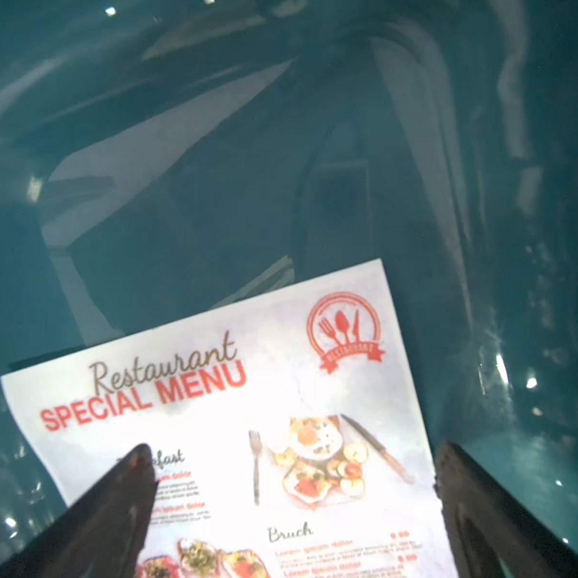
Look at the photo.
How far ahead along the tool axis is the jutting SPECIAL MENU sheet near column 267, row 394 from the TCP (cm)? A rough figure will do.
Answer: 2 cm.
